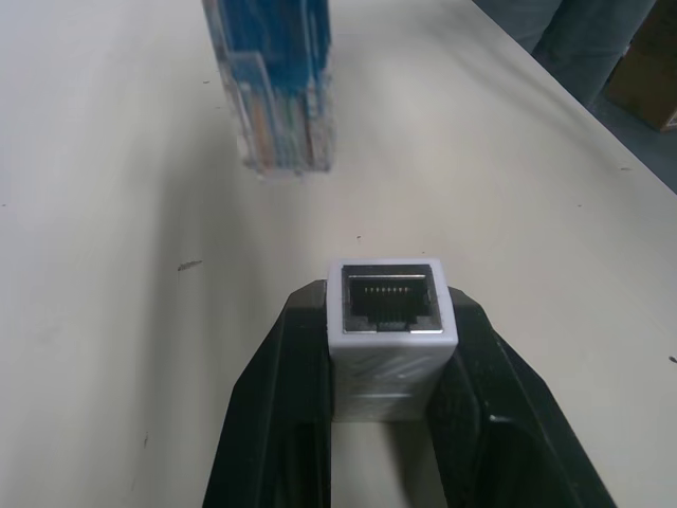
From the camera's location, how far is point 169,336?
104mm

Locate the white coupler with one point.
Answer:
[390,309]

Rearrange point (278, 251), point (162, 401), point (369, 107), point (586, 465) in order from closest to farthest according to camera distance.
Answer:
1. point (586, 465)
2. point (162, 401)
3. point (278, 251)
4. point (369, 107)

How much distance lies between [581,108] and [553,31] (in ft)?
1.760

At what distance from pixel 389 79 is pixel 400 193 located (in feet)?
0.283

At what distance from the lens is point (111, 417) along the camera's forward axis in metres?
0.090

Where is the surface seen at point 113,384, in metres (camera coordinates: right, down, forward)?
(-0.052, 0.030, 0.095)

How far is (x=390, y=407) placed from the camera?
0.269 feet

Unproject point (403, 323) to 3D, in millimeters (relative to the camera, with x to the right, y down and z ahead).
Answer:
(11, 11, 70)

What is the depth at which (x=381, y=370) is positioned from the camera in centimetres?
7.2

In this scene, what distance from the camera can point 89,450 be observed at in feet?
0.281

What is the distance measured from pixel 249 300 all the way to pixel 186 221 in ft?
0.123

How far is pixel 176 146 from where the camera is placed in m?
0.156

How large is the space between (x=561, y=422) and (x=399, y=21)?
253 mm

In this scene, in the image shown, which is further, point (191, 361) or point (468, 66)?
point (468, 66)

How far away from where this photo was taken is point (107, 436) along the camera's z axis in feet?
0.288

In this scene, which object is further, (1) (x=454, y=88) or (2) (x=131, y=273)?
(1) (x=454, y=88)

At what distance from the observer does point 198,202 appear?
0.447ft
